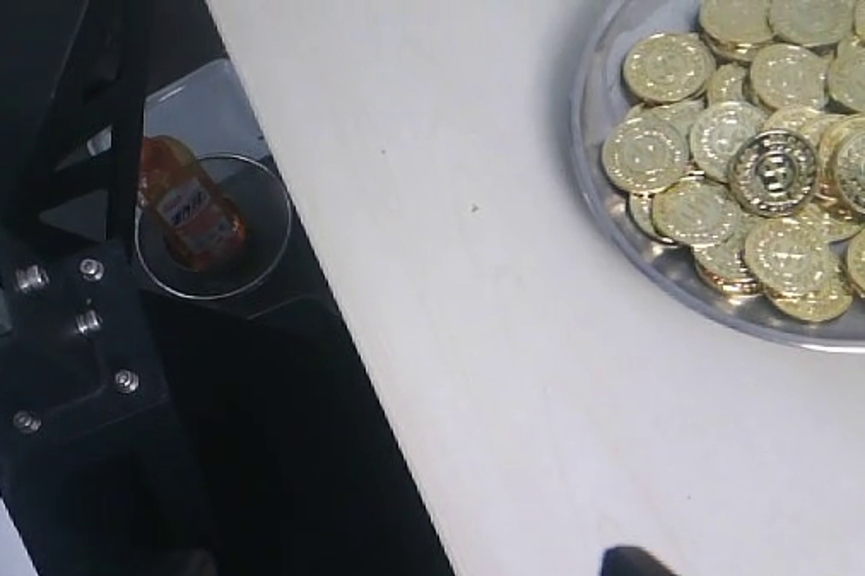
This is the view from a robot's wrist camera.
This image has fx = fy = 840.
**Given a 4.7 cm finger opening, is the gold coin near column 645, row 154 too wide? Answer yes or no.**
no

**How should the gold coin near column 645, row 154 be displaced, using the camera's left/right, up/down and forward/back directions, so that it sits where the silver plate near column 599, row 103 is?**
1.6 cm to the left / 2.5 cm up / 1.2 cm forward

